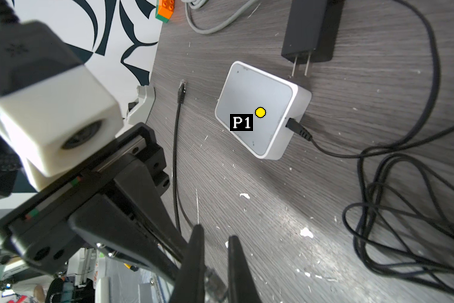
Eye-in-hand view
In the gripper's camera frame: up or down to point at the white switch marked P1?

In the picture, up.

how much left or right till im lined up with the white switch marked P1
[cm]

Approximately 3.6 cm to the right.

